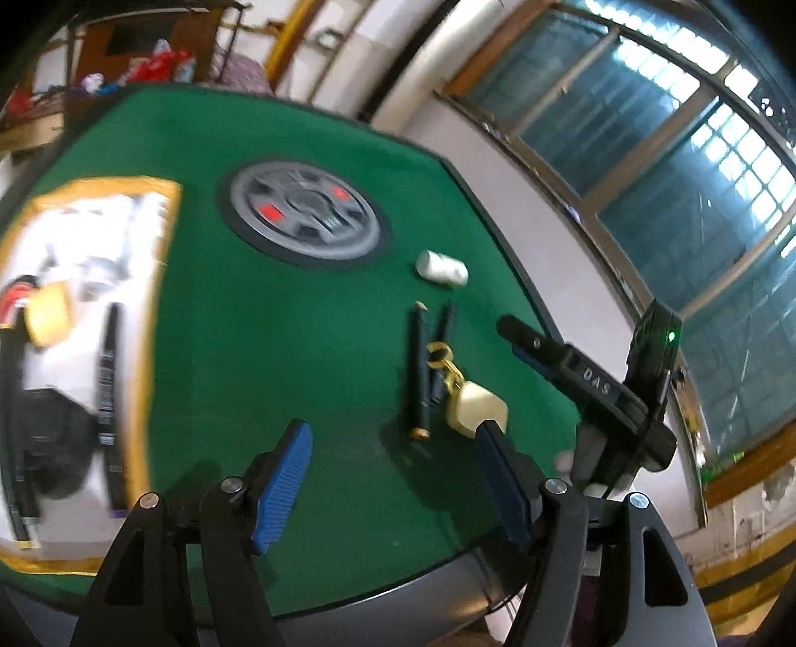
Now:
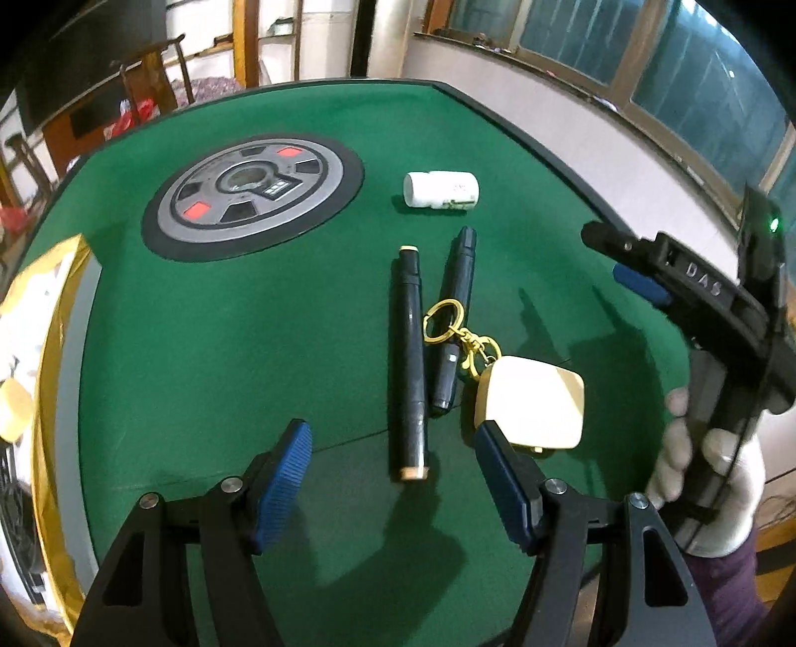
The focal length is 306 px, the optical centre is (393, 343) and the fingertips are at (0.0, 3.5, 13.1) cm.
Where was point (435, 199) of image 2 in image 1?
[441, 277]
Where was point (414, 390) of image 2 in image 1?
[423, 393]
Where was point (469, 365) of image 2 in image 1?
[449, 385]
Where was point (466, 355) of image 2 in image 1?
[447, 380]
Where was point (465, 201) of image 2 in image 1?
[457, 284]
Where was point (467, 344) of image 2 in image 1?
[452, 372]
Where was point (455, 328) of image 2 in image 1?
[447, 362]
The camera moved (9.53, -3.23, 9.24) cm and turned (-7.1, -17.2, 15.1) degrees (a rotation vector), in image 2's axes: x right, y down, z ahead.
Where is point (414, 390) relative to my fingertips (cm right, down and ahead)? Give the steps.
In image 1: (423, 393)
Lens distortion: small
Corrected for the turn = (423, 393) rotated by (7.1, 17.2, -15.1) degrees = (528, 334)
Shift in x = 528 - 414 = 114 px
Pixels from centre = 528 - 393 = 135 px
Depth = (focal length * move right - pixels from centre * move ahead) / shift = (306 * 9.53 - 135 * 9.24) / 114 = (2916.18 - 1247.4) / 114 = 1668.78 / 114 = 14.6 cm
Right of the camera = (x - centre x) * depth / focal length = (414 - 393) * 14.6 / 306 = 1.0 cm
Down from the camera = (y - centre y) * depth / focal length = (390 - 343) * 14.6 / 306 = 2.2 cm
From the fingertips = (right, down, depth) - fingertips = (1.0, 2.2, 14.6) - (0.0, 3.5, 13.1) = (1.0, -1.3, 1.5) cm
Is that point where the fingertips would close? no
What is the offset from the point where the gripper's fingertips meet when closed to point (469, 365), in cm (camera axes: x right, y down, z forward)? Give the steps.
In image 1: (449, 385)
Lens distortion: small
Corrected for the turn = (449, 385) rotated by (7.1, 17.2, -15.1) degrees = (556, 319)
Shift in x = 556 - 469 = 87 px
Pixels from centre = 556 - 393 = 163 px
Depth = (focal length * move right - pixels from centre * move ahead) / shift = (306 * 9.53 - 163 * 9.24) / 87 = (2916.18 - 1506.12) / 87 = 1410.06 / 87 = 16.2 cm
Right of the camera = (x - centre x) * depth / focal length = (469 - 393) * 16.2 / 306 = 4.0 cm
Down from the camera = (y - centre y) * depth / focal length = (365 - 343) * 16.2 / 306 = 1.2 cm
From the fingertips = (right, down, depth) - fingertips = (4.0, 1.2, 16.2) - (0.0, 3.5, 13.1) = (4.0, -2.3, 3.1) cm
Is that point where the fingertips would close? no
